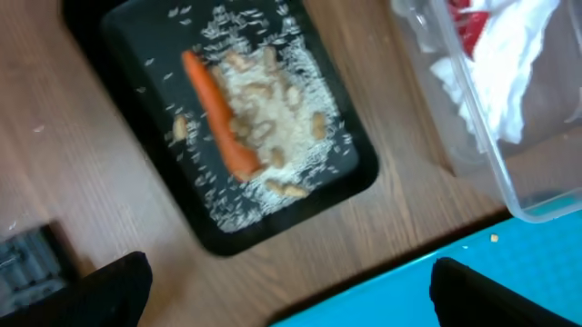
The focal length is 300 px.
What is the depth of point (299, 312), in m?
0.339
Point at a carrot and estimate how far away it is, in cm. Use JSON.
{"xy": [218, 118], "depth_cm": 28.7}
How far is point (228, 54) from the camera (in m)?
0.286
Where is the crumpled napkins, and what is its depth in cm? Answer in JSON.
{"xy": [509, 82], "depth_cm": 26.9}
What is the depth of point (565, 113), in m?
0.301
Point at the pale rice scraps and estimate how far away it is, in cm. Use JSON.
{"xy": [272, 118], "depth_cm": 29.3}
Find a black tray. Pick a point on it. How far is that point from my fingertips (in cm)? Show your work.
Where the fingertips would meet: at (289, 269), depth ≈ 9.5 cm
Black tray: at (358, 173), depth ≈ 30.9 cm
Forward = object depth − fingertip depth = 30.9 − 9.5 = 21.4 cm
Right of the fingertips ≈ 7.0 cm
Down from the fingertips ≈ -2.5 cm
Distance = √(forward² + right² + down²) = √(21.4² + 7.0² + (-2.5)²) = 22.7 cm
